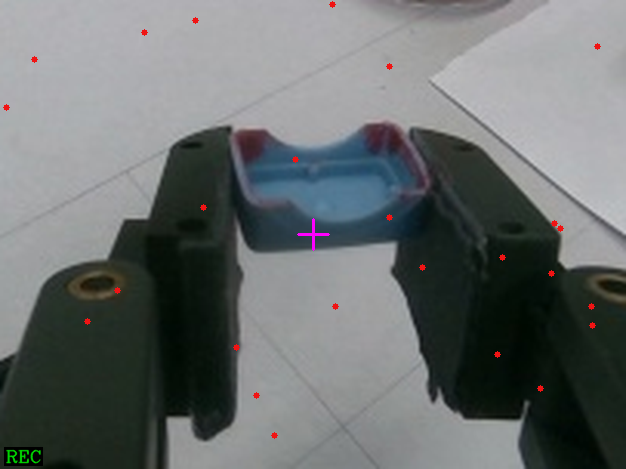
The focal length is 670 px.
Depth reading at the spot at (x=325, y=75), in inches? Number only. 8.5
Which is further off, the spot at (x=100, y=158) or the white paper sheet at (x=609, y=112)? white paper sheet at (x=609, y=112)
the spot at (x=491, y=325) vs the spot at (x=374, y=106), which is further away spot at (x=374, y=106)
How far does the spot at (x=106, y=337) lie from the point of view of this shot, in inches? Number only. 2.6
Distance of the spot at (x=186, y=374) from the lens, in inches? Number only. 3.2
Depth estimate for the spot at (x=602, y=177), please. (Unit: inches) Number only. 8.0
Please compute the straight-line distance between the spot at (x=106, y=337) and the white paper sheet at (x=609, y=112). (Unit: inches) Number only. 7.7
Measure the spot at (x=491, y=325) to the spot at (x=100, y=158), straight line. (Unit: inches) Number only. 5.5
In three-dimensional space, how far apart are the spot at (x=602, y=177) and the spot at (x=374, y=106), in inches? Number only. 2.8
